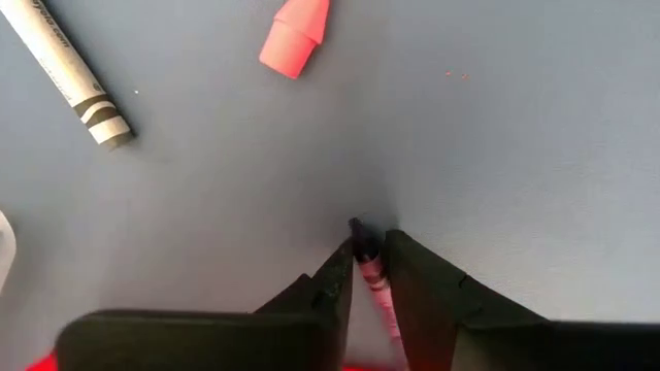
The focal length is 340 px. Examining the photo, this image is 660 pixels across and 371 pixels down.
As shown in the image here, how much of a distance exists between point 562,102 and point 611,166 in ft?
0.071

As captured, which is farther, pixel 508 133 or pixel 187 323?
pixel 508 133

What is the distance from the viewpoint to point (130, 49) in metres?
0.078

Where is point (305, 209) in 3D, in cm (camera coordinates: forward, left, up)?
(9.2, 0.7, -0.6)

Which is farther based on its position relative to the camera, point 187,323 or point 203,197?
point 203,197

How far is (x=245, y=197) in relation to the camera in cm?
9.2

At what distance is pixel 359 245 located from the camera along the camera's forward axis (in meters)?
0.093

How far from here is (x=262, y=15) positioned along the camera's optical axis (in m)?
0.073

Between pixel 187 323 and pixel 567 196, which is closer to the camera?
pixel 187 323

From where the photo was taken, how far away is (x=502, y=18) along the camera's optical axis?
69 mm

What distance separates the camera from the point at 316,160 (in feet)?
0.282

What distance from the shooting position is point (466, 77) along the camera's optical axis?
7.5 cm

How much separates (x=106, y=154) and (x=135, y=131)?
0.039 ft

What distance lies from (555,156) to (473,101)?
25mm

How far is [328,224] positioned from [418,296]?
31mm

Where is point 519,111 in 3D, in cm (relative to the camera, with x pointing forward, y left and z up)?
(7.7, -4.3, 1.8)

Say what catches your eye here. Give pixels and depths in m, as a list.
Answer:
- dark pink crayon (368, 270): 0.096 m

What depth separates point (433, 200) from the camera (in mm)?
88
